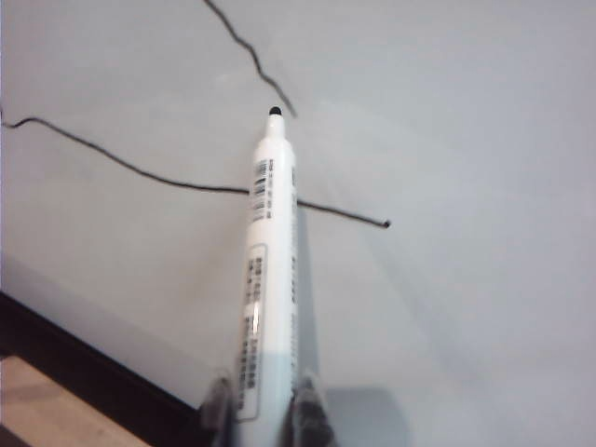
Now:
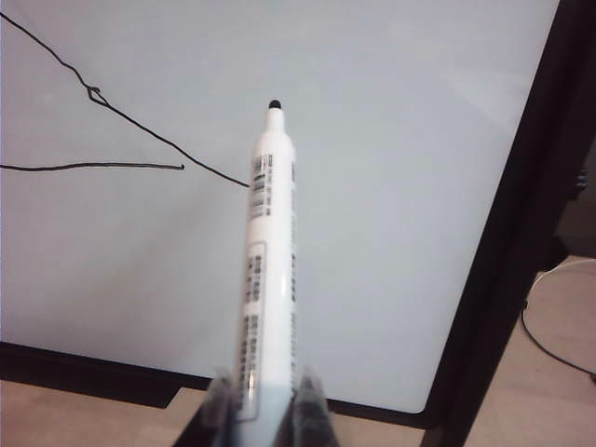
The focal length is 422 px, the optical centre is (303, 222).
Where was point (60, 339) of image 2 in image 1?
[175, 382]
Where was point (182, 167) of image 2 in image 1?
[384, 221]
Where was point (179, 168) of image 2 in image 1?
[379, 222]
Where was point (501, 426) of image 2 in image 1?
out of view
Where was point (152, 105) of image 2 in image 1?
[360, 116]
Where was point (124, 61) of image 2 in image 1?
[332, 38]
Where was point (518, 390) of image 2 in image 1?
out of view
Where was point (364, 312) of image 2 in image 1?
out of view
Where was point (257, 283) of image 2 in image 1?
moved
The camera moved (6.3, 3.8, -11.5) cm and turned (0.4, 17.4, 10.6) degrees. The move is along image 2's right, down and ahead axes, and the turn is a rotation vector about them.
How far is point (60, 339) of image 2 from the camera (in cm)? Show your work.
In image 1: (175, 382)
Lens distortion: small
Corrected for the turn = (175, 382) rotated by (-0.4, -17.4, -10.6) degrees = (55, 446)
Shift in y = 446 - 339 = 107 px
Pixels from centre = 446 - 222 = 224 px
Depth = (focal length * move down - pixels from centre * move ahead) / shift = (422 * 3.8 - 224 * (-11.5)) / 107 = (1603.6 - (-2576)) / 107 = 4179.6 / 107 = 39.1 cm
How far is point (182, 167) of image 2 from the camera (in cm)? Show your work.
In image 1: (384, 221)
Lens distortion: small
Corrected for the turn = (384, 221) rotated by (-0.4, -17.4, -10.6) degrees = (254, 221)
Shift in x = 254 - 182 = 72 px
Pixels from centre = 254 - 303 = -49 px
Depth = (focal length * move right - pixels from centre * move ahead) / shift = (422 * 6.3 - (-49) * (-11.5)) / 72 = (2658.6 - 563.5) / 72 = 2095.1 / 72 = 29.1 cm
